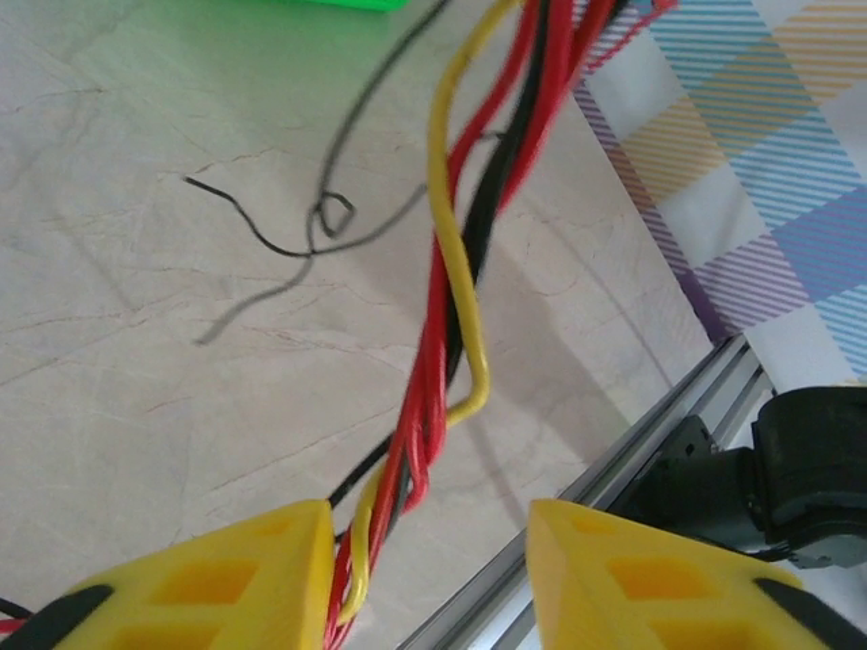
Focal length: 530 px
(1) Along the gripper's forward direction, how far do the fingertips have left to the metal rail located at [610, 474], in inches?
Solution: 8.2
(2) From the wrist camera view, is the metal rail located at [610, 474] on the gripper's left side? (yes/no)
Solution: no
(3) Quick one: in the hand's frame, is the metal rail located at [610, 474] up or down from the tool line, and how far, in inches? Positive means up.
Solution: -6.8
